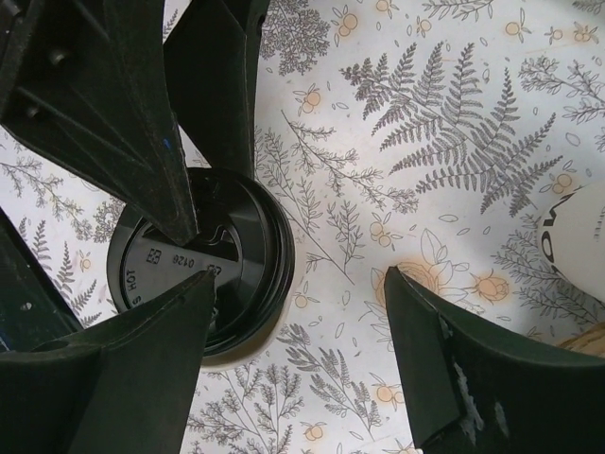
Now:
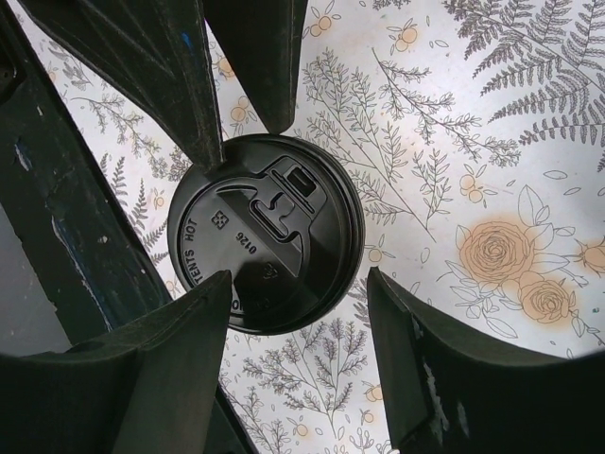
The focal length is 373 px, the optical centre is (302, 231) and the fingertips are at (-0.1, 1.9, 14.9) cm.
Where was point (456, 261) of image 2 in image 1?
[373, 301]
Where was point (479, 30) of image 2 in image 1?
[373, 94]
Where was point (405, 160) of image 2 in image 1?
[320, 211]
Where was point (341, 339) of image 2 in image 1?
[278, 383]
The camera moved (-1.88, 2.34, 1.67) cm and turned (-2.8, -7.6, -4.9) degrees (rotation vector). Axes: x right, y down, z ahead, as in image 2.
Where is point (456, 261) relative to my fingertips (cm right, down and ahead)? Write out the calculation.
Same point in image 1: (373, 301)
Lens distortion: small
With the camera's turn undone = (373, 301) rotated by (2.8, 7.6, 4.9) degrees = (419, 292)
Disparity in x = 419 - 456 = -37 px
Pixels from centre = 419 - 302 = 117 px
Depth = (focal length * move right - pixels from centre * move ahead) / disparity = (373 * (-1.88) - 117 * 1.67) / (-37) = (-701.24 - 195.39) / (-37) = -896.63 / (-37) = 24.2 cm
Right of the camera = (x - centre x) * depth / focal length = (456 - 302) * 24.2 / 373 = 10.0 cm
Down from the camera = (y - centre y) * depth / focal length = (261 - 231) * 24.2 / 373 = 1.9 cm
Offset = (right, down, depth) - fingertips = (10.0, 1.9, 24.2) - (-0.1, 1.9, 14.9) = (10.1, 0.0, 9.3) cm
Would the fingertips close on that exact spot? no
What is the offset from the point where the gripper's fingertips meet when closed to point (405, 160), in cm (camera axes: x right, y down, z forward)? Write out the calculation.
Same point in image 1: (320, 211)
Lens distortion: small
With the camera's turn undone = (320, 211) rotated by (2.8, 7.6, 4.9) degrees = (373, 196)
Disparity in y = 196 - 160 = 36 px
Pixels from centre = 196 - 231 = -35 px
Depth = (focal length * move down - pixels from centre * move ahead) / disparity = (373 * 2.34 - (-35) * 1.67) / 36 = (872.82 - (-58.45)) / 36 = 931.27 / 36 = 25.9 cm
Right of the camera = (x - centre x) * depth / focal length = (405 - 302) * 25.9 / 373 = 7.2 cm
Down from the camera = (y - centre y) * depth / focal length = (160 - 231) * 25.9 / 373 = -4.9 cm
Offset = (right, down, depth) - fingertips = (7.2, -4.9, 25.9) - (-0.1, 1.9, 14.9) = (7.3, -6.8, 11.0) cm
Would the fingertips close on that exact spot? no
